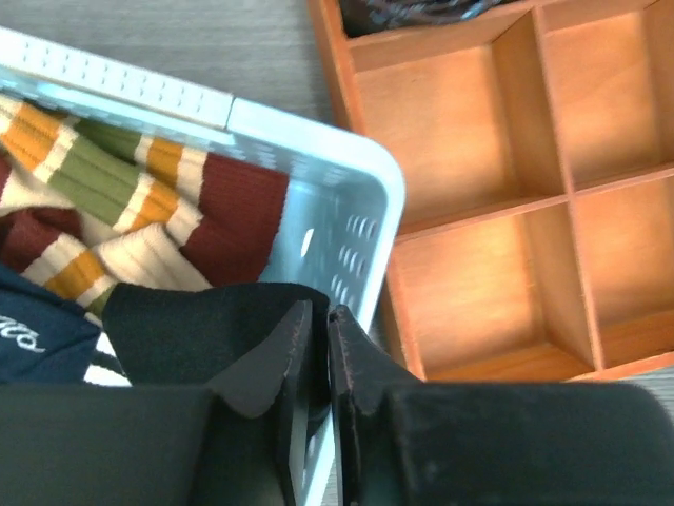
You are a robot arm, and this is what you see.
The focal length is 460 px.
In the gripper's forward direction, the gap from the tips to the sock at (116,192) measures 76 millimeters.
The gripper's remaining advance to be level with the blue basket at (342,213) is 83 millimeters.
